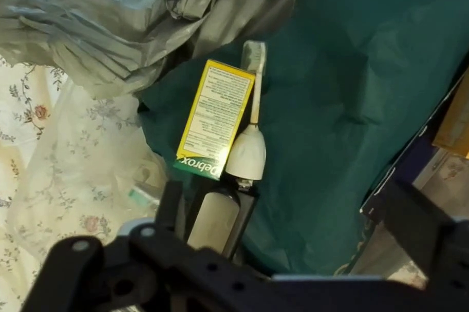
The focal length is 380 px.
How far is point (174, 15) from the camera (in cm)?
36.3
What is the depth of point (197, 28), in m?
0.365
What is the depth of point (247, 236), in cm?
38.0
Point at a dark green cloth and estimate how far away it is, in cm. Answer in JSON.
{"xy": [379, 34], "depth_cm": 24.3}
